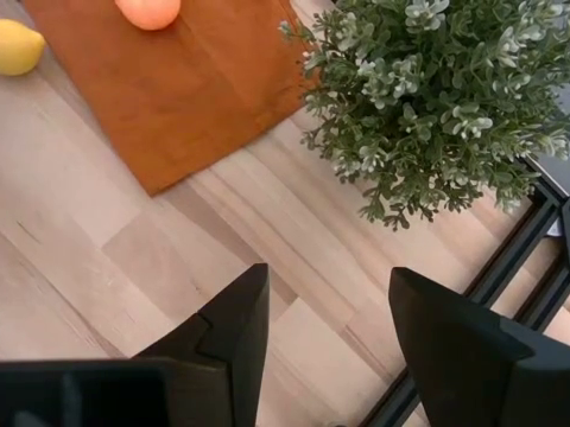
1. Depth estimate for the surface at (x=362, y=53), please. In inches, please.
8.6 in.
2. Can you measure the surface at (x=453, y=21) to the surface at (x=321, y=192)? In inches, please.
7.9 in.
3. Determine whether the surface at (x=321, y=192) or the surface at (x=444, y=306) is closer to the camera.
The surface at (x=444, y=306).
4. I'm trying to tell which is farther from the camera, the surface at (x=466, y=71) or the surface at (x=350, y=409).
The surface at (x=350, y=409).
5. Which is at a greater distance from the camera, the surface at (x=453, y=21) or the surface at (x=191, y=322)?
The surface at (x=453, y=21).
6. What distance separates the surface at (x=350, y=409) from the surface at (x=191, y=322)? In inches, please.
12.5 in.
